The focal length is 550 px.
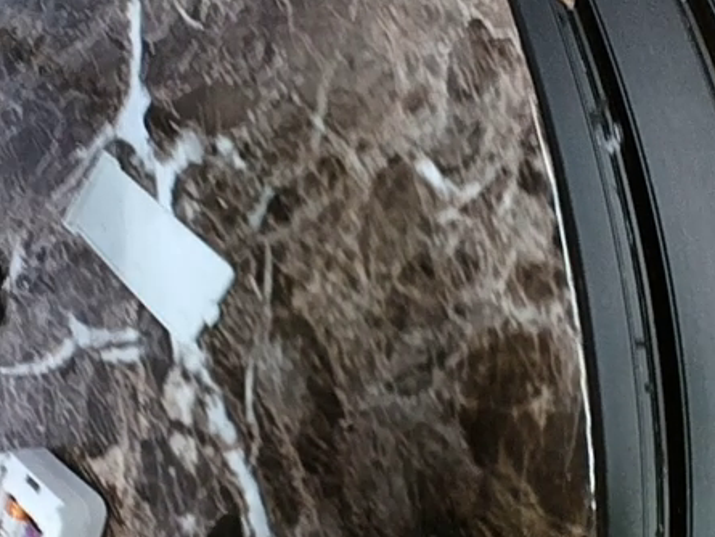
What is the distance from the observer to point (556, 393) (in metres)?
0.10

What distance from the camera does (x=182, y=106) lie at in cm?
14.6

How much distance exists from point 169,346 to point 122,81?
0.284 feet

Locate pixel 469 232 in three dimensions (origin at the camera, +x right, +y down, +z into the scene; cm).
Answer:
(2.4, -0.7, 11.5)

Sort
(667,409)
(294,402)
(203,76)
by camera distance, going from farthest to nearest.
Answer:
1. (203,76)
2. (294,402)
3. (667,409)

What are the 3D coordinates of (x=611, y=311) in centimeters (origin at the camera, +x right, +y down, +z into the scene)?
(5.1, 0.9, 10.3)

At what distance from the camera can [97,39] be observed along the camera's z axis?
0.17 meters

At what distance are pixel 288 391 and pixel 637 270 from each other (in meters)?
0.08

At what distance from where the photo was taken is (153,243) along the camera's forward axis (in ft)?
0.47

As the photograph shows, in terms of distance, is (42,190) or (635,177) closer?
(635,177)

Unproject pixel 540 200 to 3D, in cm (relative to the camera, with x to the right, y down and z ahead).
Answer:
(3.8, -1.4, 11.0)

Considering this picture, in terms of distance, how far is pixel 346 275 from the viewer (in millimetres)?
123

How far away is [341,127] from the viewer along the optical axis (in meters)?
0.13

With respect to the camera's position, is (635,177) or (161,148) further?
(161,148)

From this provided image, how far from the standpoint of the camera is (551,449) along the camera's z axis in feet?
0.34

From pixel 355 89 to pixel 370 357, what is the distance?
0.06 m

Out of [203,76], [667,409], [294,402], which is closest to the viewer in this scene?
[667,409]

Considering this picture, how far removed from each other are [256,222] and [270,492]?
0.214 feet

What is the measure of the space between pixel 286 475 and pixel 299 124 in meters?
0.08

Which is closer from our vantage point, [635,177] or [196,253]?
[635,177]

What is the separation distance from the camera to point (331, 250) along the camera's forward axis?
12.5 centimetres

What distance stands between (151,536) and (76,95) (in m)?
0.14

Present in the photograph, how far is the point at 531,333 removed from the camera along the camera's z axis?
10.8cm
